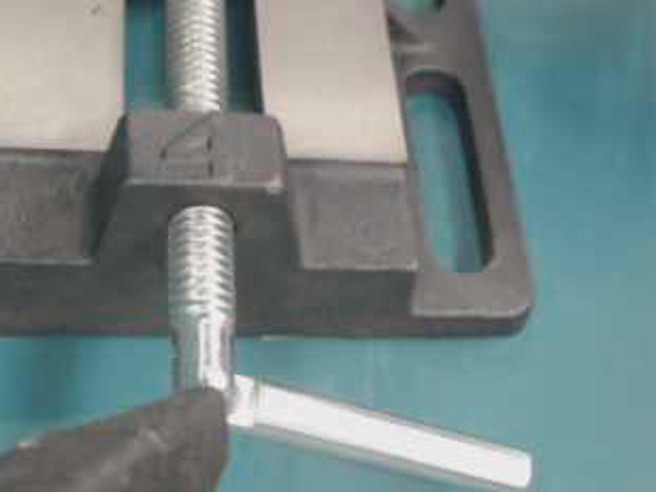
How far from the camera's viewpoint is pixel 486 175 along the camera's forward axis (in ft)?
1.151

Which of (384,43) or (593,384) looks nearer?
(593,384)

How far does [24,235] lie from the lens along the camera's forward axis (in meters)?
0.292

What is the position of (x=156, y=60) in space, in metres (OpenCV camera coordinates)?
(-0.045, -0.049, 0.367)

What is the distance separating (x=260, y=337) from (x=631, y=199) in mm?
112

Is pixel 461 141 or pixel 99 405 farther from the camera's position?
pixel 461 141

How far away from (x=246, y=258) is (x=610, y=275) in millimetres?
103

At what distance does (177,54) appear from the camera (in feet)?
1.021

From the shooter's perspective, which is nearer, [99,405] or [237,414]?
[237,414]

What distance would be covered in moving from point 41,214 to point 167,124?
0.122 feet

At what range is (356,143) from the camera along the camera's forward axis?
322 millimetres

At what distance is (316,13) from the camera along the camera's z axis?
0.352m

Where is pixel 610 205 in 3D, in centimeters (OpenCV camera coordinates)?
(7.5, -1.1, 35.7)

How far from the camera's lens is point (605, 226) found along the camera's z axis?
35.2 cm

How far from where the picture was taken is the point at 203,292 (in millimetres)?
261

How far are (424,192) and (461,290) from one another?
1.67 inches

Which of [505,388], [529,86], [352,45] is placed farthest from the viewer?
[529,86]

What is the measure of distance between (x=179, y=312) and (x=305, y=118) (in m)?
0.083

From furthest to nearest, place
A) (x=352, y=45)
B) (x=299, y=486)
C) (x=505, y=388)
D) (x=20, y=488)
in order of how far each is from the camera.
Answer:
(x=352, y=45) > (x=505, y=388) > (x=299, y=486) > (x=20, y=488)

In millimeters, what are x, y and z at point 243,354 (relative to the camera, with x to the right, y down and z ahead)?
(-19, 25, 311)

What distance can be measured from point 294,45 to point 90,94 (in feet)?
0.175

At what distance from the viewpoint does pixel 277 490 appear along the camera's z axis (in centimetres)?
28.9

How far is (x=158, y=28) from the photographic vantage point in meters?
0.374
